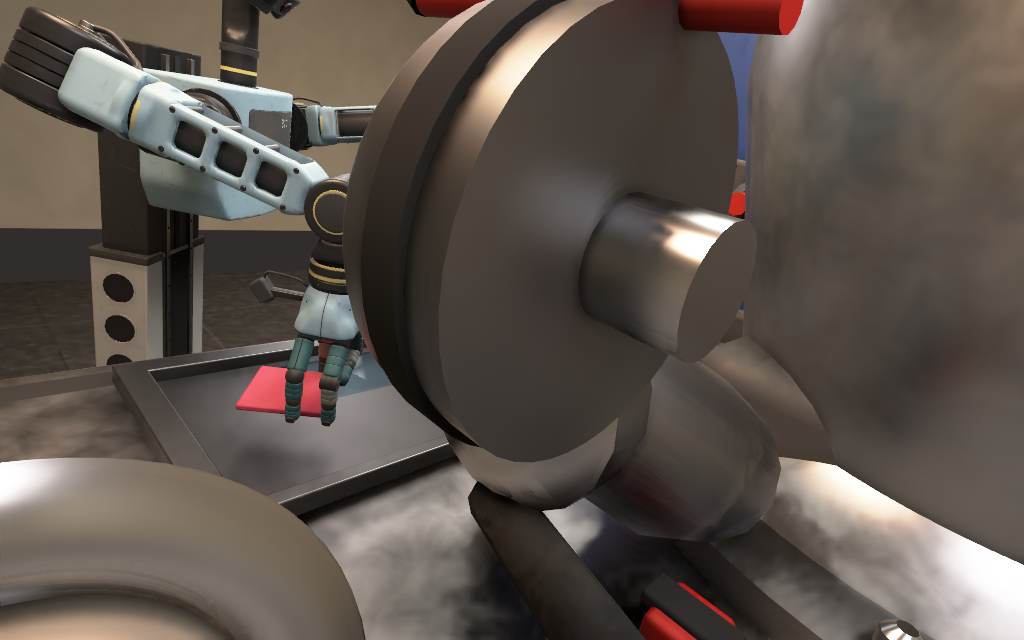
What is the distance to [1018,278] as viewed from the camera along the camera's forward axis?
466 mm

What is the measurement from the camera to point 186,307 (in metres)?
1.202

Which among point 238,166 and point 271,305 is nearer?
point 238,166

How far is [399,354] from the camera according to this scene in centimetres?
23.3

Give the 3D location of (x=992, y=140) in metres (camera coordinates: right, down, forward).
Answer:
(0.394, -0.147, 0.451)

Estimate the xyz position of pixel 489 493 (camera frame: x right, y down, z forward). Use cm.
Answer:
(-2.2, 16.7, 52.9)

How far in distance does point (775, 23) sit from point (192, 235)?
122.6cm

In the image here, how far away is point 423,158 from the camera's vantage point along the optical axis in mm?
205

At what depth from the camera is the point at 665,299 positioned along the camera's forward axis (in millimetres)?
235

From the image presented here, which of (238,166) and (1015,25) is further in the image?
(238,166)

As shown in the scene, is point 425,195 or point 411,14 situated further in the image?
point 411,14

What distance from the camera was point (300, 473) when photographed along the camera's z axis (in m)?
0.615

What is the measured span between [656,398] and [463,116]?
1.127 ft

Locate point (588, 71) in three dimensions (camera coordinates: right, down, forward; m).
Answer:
(0.030, -0.098, 0.217)

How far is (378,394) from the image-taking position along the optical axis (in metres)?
0.812

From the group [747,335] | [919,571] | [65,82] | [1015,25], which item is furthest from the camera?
[747,335]

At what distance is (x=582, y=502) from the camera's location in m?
0.695

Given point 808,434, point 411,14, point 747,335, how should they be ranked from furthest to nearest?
point 411,14 → point 747,335 → point 808,434

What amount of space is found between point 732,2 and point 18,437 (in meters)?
0.778

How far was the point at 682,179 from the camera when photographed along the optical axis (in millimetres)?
302

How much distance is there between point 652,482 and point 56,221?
463.2 cm

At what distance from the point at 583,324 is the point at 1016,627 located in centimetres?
57.8

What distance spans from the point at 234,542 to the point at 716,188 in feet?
1.417
